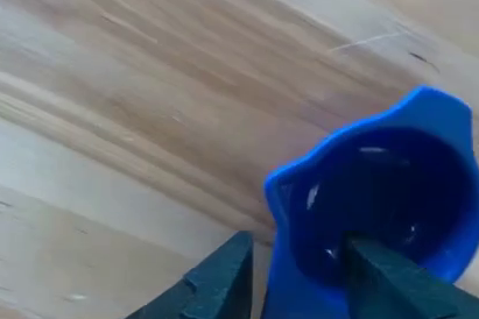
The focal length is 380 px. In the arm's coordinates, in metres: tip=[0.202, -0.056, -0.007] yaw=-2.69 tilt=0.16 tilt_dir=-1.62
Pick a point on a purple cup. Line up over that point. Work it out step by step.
Purple cup: at (387, 208)
Going straight down, the gripper lands at: (301, 244)
Offset right in the picture ≈ 0.025 m
Offset up in the picture ≈ 0.009 m
Picture right, in the arm's axes = (cos(yaw), sin(yaw)) = (cos(-2.69), sin(-2.69)) = (-0.900, -0.436)
Picture up, in the arm's axes = (-sin(yaw), cos(yaw)) = (0.436, -0.900)
Move = offset right × picture right + offset up × picture up = 0.025 × (-0.900, -0.436) + 0.009 × (0.436, -0.900) = (-0.019, -0.019) m
New position = tip + move = (0.202, -0.056) + (-0.019, -0.019) = (0.183, -0.075) m
Length of the move = √((-0.019)² + (-0.019)²) = 0.027 m
Lined up before the move (within 0.02 m)? 0.027 ≥ 0.02, so no
